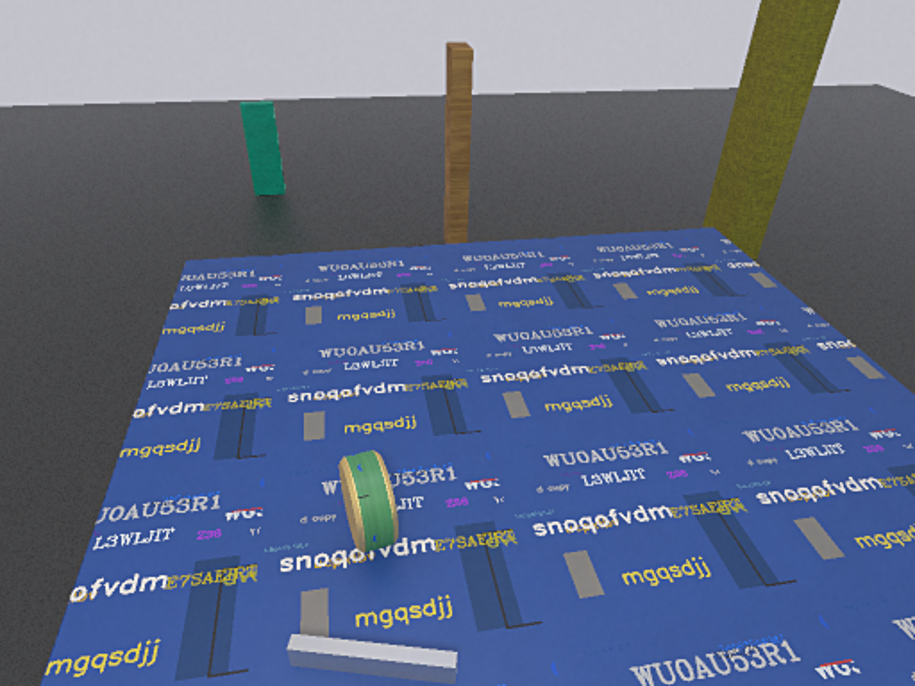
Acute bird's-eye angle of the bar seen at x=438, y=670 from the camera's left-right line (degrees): 6
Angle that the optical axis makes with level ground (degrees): 35
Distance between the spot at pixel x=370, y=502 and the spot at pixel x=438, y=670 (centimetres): 13.7
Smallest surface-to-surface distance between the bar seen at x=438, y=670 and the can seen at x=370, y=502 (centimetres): 7.7
